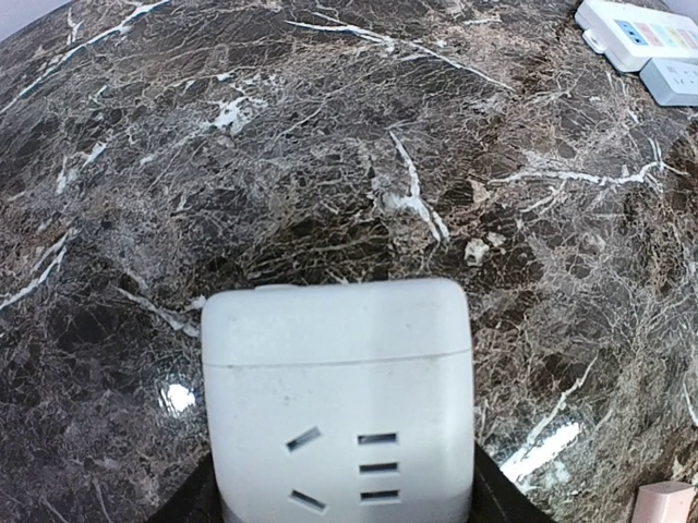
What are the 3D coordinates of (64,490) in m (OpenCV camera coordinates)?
(-0.149, 0.124, 0.138)

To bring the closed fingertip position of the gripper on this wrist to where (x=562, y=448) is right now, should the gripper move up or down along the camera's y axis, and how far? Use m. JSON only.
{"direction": "down", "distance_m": 0.047}

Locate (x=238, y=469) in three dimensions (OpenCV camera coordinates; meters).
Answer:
(-0.020, 0.041, 0.065)

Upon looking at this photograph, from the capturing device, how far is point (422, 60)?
228 millimetres

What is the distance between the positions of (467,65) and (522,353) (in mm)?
195

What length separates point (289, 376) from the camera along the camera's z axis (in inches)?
2.62

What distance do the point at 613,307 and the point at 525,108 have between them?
0.145m

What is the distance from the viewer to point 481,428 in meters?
0.164

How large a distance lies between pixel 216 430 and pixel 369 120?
0.189 m

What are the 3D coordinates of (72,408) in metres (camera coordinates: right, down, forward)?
(-0.141, 0.077, 0.152)

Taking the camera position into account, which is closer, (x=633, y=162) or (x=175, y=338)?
(x=175, y=338)

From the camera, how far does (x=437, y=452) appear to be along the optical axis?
0.064m

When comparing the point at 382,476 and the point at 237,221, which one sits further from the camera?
the point at 237,221

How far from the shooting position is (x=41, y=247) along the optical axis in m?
0.175

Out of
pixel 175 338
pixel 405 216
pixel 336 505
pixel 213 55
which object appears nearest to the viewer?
pixel 336 505

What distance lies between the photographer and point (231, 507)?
0.065 metres

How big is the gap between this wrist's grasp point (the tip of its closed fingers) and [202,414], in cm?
9.6

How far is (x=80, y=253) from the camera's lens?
0.576 feet

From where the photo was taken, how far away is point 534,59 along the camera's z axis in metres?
0.241

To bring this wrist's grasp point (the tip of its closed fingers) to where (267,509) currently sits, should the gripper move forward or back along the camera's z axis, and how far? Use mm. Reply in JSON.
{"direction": "back", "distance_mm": 29}

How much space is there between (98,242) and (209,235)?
0.068m

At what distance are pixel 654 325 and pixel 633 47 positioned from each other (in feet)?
0.817

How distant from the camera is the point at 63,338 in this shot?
16.2 cm

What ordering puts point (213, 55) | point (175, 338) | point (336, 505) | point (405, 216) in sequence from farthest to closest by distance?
point (213, 55) > point (405, 216) > point (175, 338) > point (336, 505)

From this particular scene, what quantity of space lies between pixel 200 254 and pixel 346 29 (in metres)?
0.186

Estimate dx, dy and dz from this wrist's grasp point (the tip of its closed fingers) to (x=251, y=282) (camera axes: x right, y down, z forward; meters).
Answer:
(-0.045, -0.044, 0.086)
